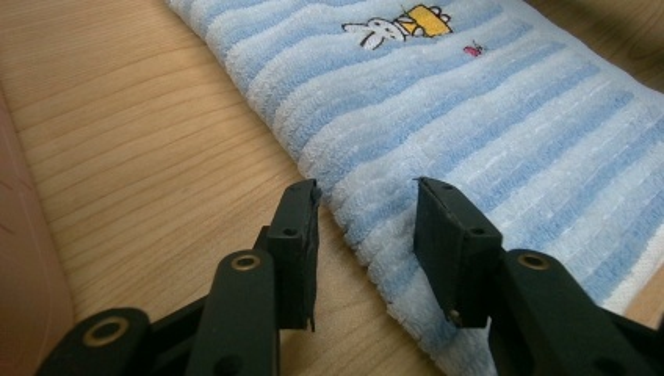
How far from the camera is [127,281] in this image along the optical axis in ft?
0.34

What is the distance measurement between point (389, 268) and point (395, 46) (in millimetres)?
99

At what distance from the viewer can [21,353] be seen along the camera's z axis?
76 mm

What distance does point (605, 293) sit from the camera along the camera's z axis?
9.4 centimetres

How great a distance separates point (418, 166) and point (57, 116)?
5.49 inches

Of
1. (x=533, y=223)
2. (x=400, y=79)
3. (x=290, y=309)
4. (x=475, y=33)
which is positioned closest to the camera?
(x=290, y=309)

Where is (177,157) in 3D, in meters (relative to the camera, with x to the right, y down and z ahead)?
(-0.058, -0.012, 0.127)

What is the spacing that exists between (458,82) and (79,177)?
148 millimetres

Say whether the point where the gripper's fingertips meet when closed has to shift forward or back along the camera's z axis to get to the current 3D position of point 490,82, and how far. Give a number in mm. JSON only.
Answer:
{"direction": "forward", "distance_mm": 30}

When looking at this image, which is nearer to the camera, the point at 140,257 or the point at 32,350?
the point at 32,350

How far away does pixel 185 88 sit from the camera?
145 millimetres

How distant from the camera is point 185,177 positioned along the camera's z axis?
0.403 feet

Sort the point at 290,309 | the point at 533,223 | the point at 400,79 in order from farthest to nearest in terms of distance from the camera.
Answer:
the point at 400,79, the point at 533,223, the point at 290,309

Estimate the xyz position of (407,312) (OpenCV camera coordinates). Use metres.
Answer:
(0.020, 0.033, 0.089)

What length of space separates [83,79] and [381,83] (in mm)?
125

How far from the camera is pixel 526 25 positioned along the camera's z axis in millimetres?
173

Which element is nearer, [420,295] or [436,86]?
[420,295]

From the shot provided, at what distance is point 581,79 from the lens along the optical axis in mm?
155

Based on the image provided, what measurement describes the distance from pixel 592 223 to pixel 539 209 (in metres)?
0.02

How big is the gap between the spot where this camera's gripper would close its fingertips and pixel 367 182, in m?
0.02

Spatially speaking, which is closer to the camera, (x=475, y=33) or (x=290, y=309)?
(x=290, y=309)

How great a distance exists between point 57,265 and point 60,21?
129mm

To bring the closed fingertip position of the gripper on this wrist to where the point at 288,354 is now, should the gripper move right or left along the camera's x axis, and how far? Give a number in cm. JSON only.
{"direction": "left", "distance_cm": 2.2}

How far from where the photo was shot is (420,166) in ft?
0.34

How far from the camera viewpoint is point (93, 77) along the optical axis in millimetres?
144

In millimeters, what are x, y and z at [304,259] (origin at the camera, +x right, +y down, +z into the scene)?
(-6, 15, 72)

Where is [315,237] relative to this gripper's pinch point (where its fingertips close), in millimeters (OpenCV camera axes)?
(-14, 5, -25)
